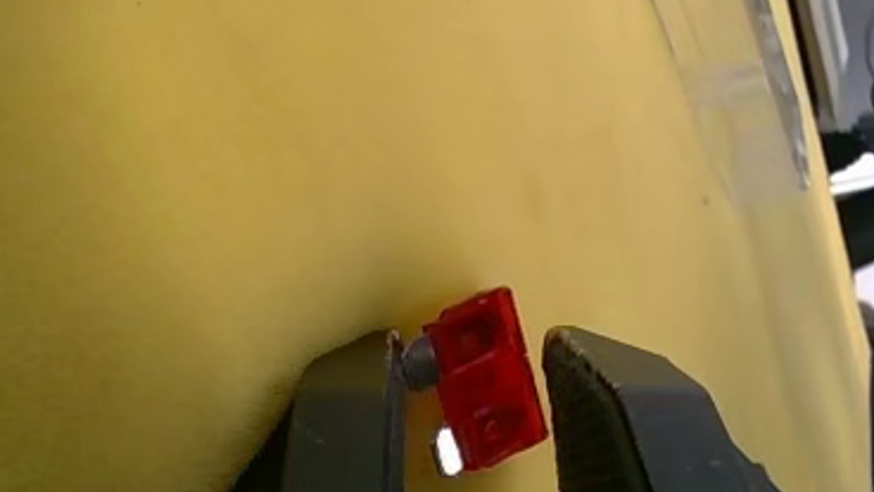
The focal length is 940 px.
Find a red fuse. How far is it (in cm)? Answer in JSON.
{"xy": [483, 376], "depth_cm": 9.8}
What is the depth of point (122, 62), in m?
0.076
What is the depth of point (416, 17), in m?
0.120
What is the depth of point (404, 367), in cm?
9.7
